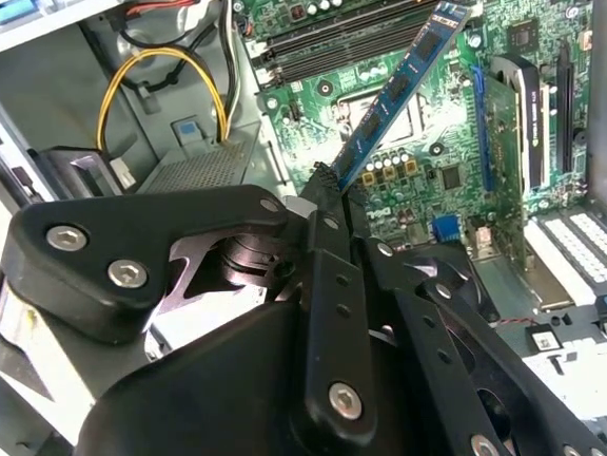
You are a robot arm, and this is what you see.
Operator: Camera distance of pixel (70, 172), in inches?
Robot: 8.2
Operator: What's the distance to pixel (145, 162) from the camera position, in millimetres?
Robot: 342
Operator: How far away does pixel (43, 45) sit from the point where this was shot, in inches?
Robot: 9.9
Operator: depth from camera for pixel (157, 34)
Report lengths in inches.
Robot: 12.2
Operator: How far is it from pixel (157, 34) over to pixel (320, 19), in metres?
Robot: 0.123
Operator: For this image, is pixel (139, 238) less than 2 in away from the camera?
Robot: no
